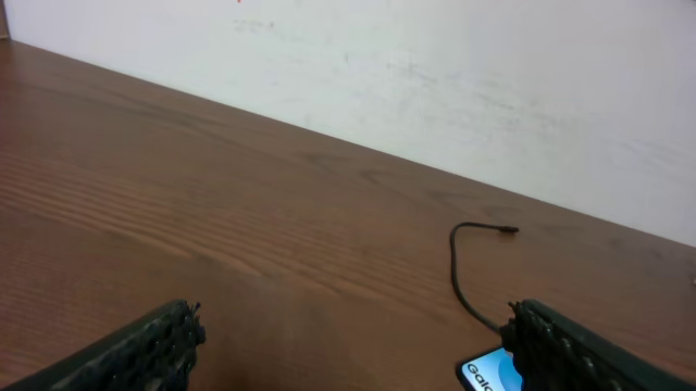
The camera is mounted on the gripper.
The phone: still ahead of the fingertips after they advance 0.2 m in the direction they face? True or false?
false

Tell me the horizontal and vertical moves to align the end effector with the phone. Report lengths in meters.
right: 0.112, down: 0.186

